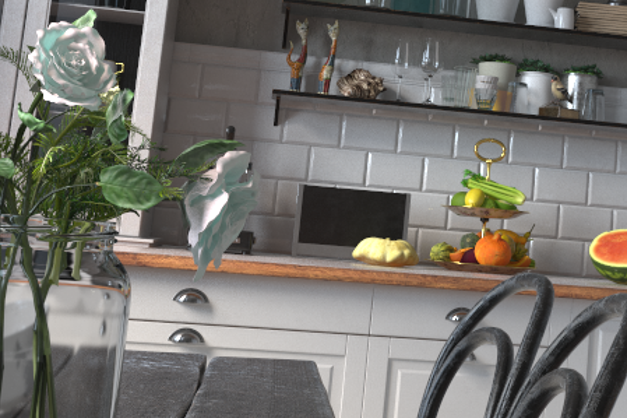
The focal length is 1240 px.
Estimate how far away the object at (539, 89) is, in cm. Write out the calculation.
Opposite edges: (537, 59), (537, 114)
Physical span ≈ 19.0 cm
Span in the image = 114 - 59 = 55 px
Distance from the camera = focal length × physical span / span in the image = 1240 × 19.0 / 55 = 428.4 cm
